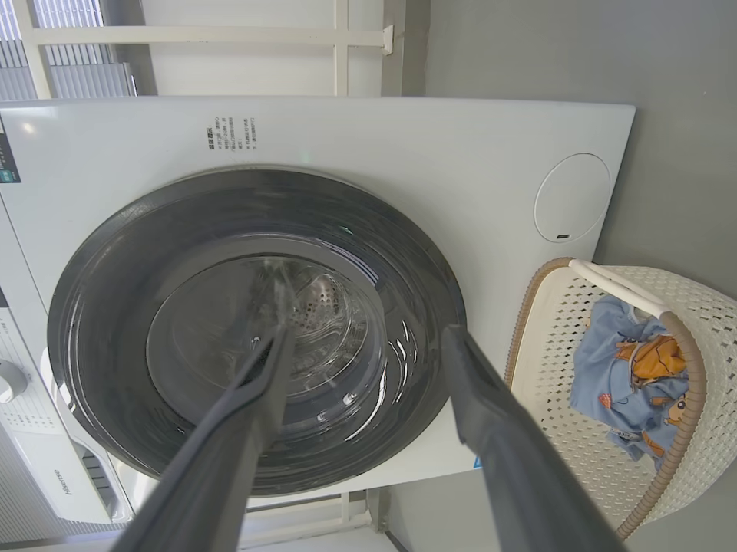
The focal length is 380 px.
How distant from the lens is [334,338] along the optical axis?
20.31 inches

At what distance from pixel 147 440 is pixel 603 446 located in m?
0.553

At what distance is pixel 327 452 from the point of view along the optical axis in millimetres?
528

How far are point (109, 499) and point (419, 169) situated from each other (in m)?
0.611

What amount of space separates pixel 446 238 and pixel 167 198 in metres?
0.283

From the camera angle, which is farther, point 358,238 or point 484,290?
point 484,290

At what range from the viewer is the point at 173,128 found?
1.088ft

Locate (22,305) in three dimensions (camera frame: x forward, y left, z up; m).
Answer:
(0.370, 0.351, -0.030)

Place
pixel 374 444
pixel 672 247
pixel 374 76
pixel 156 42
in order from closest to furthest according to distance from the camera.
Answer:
pixel 672 247
pixel 374 444
pixel 156 42
pixel 374 76

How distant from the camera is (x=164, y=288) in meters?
0.383

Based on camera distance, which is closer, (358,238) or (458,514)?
(358,238)

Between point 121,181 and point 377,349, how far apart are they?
1.105ft

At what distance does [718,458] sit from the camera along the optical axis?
319 millimetres

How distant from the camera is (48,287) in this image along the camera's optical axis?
36.6 cm

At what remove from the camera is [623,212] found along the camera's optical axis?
471 mm

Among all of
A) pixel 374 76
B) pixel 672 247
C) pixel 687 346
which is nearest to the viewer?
pixel 687 346

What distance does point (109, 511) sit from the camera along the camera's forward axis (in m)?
0.529

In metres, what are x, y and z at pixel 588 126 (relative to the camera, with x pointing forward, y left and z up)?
(0.411, -0.232, 0.158)

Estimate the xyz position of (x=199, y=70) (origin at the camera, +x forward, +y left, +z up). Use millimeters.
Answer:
(1017, 457, 556)

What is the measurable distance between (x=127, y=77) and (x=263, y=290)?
36.19 inches

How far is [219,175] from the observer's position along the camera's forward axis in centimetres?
32.8

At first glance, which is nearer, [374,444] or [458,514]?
[374,444]

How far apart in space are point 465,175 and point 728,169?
0.781 feet
